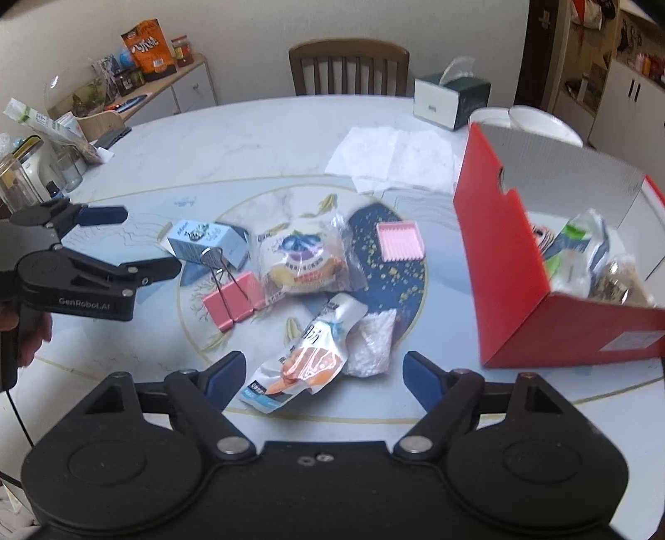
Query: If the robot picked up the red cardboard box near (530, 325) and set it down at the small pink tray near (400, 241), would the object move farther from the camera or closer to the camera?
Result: farther
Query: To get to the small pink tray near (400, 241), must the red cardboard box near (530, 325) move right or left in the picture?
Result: left
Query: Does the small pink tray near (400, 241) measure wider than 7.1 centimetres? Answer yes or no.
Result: no
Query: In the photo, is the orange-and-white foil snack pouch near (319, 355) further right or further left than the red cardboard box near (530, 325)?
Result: left
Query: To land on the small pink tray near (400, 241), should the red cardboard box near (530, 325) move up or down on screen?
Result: up
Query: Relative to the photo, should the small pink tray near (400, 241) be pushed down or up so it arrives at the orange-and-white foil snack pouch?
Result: down
